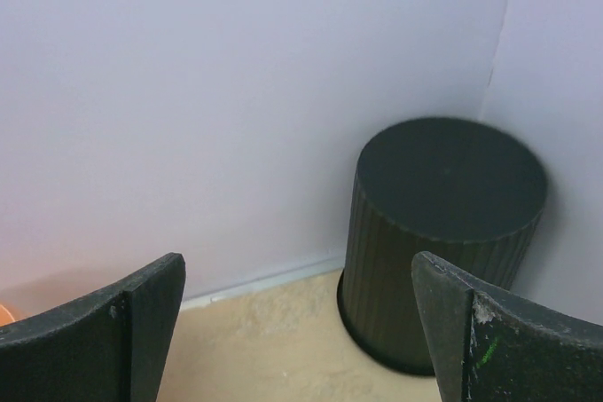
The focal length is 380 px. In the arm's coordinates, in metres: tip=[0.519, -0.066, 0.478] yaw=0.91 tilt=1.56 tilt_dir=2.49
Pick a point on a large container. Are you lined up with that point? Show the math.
Large container: at (450, 194)
Spot straight below the gripper: (343, 373)
Offset right in the picture ≈ 0.112 m
Offset up in the picture ≈ 0.163 m
Picture right, in the arm's axes = (cos(yaw), sin(yaw)) = (cos(0.91), sin(0.91)) = (0.614, 0.790)
Picture up, in the arm's axes = (-sin(yaw), cos(yaw)) = (-0.790, 0.614)
Move = offset right × picture right + offset up × picture up = 0.112 × (0.614, 0.790) + 0.163 × (-0.790, 0.614) = (-0.060, 0.189) m
New position = tip + move = (0.519, -0.066) + (-0.060, 0.189) = (0.459, 0.123) m
Length of the move = √((-0.060)² + 0.189²) = 0.198 m
Lined up (within 0.02 m)? 0.198 ≥ 0.02, so no
